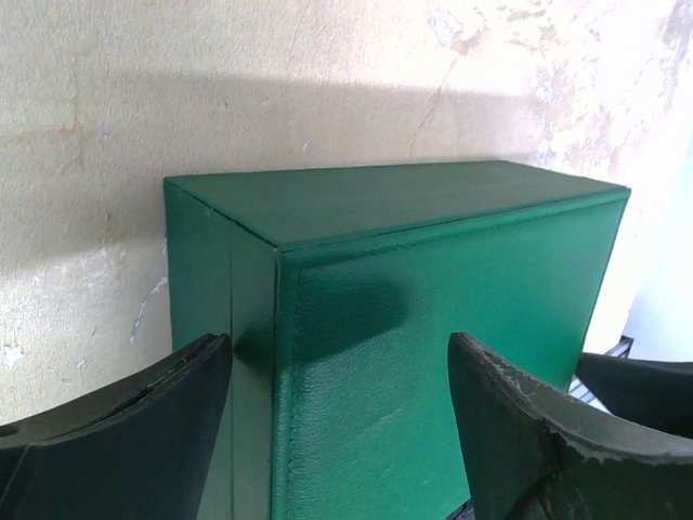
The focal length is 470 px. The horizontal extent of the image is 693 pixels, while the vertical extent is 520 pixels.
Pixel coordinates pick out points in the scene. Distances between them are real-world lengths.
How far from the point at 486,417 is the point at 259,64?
0.16m

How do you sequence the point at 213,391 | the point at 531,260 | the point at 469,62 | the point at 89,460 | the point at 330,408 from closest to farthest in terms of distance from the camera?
the point at 89,460
the point at 213,391
the point at 330,408
the point at 531,260
the point at 469,62

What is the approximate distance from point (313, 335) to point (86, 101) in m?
0.11

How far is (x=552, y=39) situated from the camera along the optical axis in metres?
0.31

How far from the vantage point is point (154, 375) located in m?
0.10

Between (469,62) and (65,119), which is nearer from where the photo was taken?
(65,119)

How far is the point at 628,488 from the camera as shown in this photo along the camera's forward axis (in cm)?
4.9

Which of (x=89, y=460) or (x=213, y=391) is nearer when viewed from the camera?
(x=89, y=460)

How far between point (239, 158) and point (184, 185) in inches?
1.31

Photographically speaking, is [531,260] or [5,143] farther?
[531,260]

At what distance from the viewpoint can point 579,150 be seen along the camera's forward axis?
0.38 meters

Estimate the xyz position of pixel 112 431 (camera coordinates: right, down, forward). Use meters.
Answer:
(-0.039, 0.028, 0.077)

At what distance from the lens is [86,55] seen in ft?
0.49

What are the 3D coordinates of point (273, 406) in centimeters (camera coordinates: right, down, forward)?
(-2.2, 4.4, 13.9)

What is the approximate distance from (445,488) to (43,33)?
0.787 ft

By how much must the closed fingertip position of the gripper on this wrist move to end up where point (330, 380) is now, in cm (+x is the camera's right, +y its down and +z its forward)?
(-0.2, 1.2, -0.1)

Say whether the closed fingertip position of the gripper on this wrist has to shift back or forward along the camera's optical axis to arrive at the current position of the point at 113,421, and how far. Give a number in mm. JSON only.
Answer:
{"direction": "back", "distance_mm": 70}

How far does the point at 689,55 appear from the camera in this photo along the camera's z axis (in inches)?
18.48

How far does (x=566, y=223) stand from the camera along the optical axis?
0.22 metres

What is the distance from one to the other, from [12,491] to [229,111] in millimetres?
157

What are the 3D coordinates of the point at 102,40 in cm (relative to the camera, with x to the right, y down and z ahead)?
(-7.9, -7.1, 15.2)

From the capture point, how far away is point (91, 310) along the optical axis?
179 mm

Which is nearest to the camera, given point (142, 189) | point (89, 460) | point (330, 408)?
point (89, 460)

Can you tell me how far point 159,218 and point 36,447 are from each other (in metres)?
0.13

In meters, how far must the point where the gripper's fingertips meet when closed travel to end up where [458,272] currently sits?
0.06

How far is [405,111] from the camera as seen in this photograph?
245 mm

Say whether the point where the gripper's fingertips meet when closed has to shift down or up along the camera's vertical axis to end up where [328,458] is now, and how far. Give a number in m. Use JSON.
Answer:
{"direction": "down", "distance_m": 0.041}
